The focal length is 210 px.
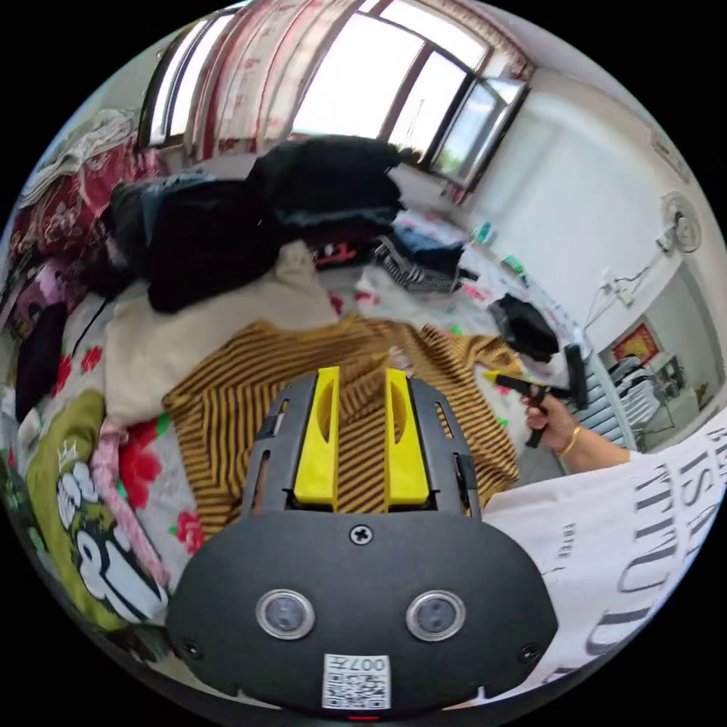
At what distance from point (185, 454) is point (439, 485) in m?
0.354

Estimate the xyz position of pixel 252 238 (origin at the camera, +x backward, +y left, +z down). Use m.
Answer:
(-0.404, 0.271, -0.309)

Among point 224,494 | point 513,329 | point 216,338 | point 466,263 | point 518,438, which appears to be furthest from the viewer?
point 466,263

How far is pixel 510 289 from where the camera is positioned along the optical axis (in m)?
1.220

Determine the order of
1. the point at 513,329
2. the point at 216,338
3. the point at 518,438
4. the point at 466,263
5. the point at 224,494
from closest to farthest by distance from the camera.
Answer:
the point at 224,494 → the point at 216,338 → the point at 518,438 → the point at 513,329 → the point at 466,263

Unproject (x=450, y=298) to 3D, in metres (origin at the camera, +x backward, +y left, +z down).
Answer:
(-0.775, -0.330, -0.280)

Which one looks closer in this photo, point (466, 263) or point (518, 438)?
point (518, 438)

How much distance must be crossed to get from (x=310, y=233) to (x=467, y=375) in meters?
0.537

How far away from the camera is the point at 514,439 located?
469 mm

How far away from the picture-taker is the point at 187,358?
11.89 inches

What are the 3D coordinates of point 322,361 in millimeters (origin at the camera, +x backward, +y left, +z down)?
(-410, 86, -16)

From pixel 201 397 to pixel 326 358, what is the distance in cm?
24.0

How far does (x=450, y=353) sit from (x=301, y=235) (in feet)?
1.549

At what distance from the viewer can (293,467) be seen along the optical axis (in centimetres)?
6.7

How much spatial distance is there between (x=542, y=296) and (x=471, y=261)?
2.976 feet

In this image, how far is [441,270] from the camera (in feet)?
2.347

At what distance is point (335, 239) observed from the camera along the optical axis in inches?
21.41

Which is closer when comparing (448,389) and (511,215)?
(448,389)

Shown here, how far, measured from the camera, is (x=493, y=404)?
51.3cm

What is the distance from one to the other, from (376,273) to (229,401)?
0.617 m

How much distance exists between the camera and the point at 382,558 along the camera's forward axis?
0.133ft

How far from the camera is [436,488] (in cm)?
6.2
